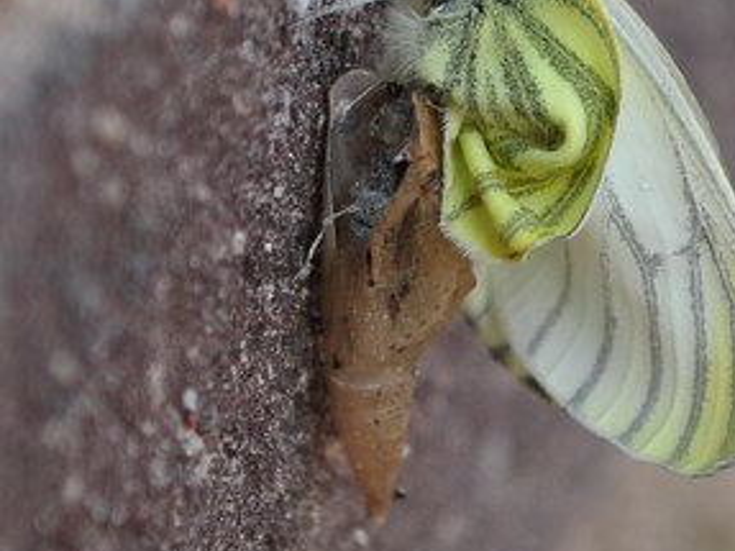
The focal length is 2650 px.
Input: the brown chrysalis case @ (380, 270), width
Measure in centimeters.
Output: 0.6cm
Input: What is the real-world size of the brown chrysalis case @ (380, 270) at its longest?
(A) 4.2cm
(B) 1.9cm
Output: B
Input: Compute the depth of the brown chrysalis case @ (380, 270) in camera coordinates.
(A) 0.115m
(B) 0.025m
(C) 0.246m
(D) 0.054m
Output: A
